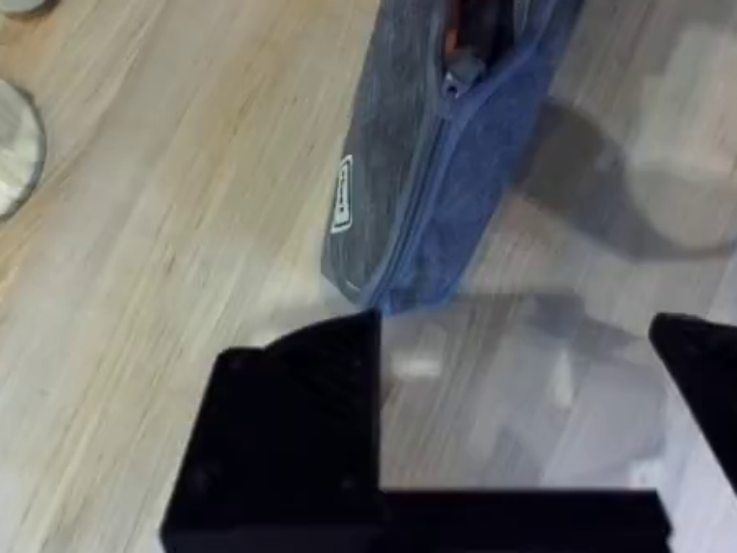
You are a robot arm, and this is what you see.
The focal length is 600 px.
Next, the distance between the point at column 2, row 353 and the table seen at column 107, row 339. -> approximately 6.3 cm
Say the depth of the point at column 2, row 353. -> approximately 35.3 cm
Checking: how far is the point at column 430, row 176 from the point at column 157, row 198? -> approximately 18.3 cm
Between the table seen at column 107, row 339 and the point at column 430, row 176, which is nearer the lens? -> the point at column 430, row 176
